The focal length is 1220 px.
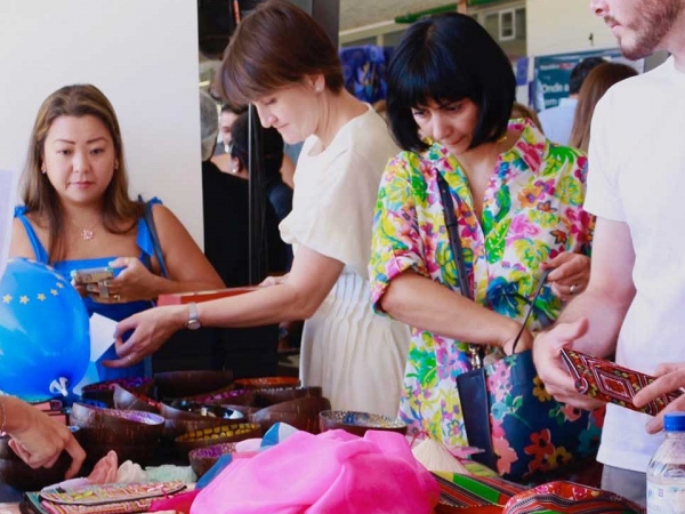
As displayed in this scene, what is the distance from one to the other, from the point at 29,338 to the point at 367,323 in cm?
75

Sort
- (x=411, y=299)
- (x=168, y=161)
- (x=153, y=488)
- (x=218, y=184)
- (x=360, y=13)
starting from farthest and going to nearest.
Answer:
1. (x=360, y=13)
2. (x=218, y=184)
3. (x=168, y=161)
4. (x=411, y=299)
5. (x=153, y=488)

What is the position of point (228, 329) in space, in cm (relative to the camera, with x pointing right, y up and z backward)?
(-28, -18, -308)

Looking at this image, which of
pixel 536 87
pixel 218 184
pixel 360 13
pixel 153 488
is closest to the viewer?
pixel 153 488

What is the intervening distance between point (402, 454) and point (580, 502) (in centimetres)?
22

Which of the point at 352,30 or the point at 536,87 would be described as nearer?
the point at 536,87

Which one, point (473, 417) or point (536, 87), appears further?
point (536, 87)

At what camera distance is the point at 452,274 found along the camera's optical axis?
87.3 inches

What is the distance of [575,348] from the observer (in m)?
1.92

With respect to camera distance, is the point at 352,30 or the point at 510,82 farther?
the point at 352,30

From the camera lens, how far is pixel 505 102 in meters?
2.24

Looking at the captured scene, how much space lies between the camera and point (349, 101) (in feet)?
8.82

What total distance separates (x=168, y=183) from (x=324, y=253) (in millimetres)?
797

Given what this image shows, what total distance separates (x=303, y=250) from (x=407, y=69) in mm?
517

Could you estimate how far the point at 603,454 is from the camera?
6.13ft

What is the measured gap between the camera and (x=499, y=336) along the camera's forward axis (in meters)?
2.10

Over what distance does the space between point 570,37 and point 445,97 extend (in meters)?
11.7

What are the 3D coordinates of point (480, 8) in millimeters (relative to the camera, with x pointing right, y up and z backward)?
(1729, 3111, -15444)

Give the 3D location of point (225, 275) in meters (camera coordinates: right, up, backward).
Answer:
(-0.34, -0.06, -3.61)

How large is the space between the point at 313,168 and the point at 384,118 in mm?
327

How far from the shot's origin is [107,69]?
3124 mm

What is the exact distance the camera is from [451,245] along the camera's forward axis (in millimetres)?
2217

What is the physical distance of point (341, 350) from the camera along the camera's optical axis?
2.69 meters
